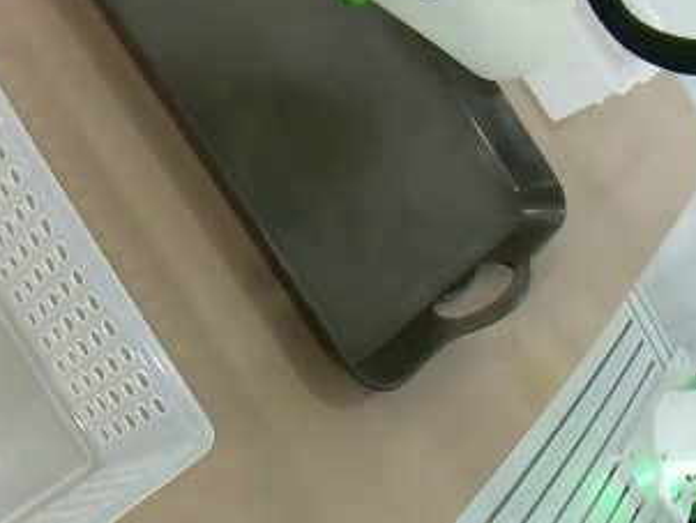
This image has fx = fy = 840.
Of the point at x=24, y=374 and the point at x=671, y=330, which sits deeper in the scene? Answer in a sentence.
The point at x=671, y=330 is more distant.
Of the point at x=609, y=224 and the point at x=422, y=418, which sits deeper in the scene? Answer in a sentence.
The point at x=609, y=224 is more distant.
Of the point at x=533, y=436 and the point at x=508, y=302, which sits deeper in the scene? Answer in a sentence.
The point at x=533, y=436 is more distant.
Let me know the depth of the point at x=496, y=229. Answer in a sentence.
The camera is 597 mm from the point at x=496, y=229.
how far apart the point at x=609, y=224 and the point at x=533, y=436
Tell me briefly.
Roughly 206 mm in a straight line.
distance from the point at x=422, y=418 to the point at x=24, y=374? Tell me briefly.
Looks like 241 mm.
